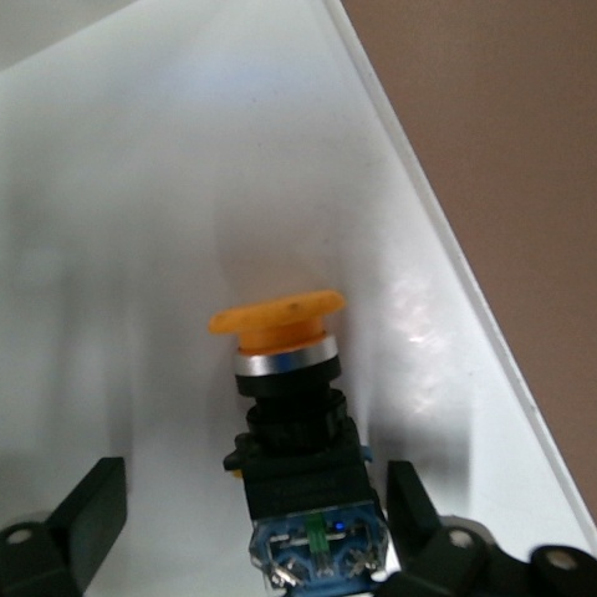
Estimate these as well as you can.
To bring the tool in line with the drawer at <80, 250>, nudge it left.
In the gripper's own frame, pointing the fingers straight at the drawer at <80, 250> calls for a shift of 60 millimetres left and 76 millimetres up.
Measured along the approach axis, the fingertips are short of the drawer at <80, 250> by 6 millimetres.
